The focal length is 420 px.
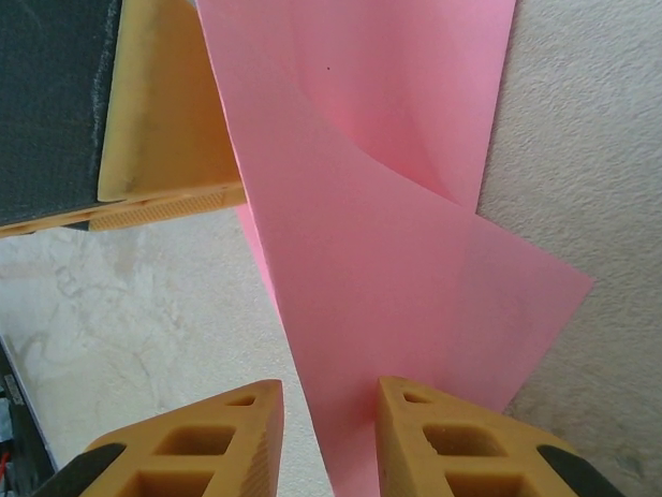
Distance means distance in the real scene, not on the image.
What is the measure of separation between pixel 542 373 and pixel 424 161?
2.00 inches

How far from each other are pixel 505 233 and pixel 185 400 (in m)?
0.150

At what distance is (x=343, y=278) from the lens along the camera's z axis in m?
0.088

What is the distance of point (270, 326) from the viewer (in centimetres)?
13.9

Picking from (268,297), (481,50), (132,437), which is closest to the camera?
(132,437)

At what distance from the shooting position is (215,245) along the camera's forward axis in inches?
6.25

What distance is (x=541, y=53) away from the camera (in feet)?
0.267

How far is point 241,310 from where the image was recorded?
14.9 centimetres

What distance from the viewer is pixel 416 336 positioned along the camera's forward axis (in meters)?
0.093

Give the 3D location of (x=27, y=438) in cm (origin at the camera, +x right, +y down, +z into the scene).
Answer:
(-24.2, 15.1, 33.4)

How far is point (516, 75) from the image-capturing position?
0.085 meters

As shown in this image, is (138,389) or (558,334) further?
(138,389)

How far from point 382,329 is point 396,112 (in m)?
0.051

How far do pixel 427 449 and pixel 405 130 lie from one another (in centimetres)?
6.8

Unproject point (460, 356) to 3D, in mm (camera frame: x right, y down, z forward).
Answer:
(28, 23, 92)

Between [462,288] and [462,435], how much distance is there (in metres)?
0.030

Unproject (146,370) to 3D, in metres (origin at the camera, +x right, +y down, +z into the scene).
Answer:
(-0.089, 0.059, 0.202)

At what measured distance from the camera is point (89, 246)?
0.247 m

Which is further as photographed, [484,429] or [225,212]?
[225,212]

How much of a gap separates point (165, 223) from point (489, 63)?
0.145 metres

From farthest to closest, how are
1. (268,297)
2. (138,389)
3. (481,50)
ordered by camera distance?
1. (138,389)
2. (268,297)
3. (481,50)

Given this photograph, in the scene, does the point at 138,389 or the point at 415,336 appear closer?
the point at 415,336

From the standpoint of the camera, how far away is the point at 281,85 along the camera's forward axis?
3.16 inches
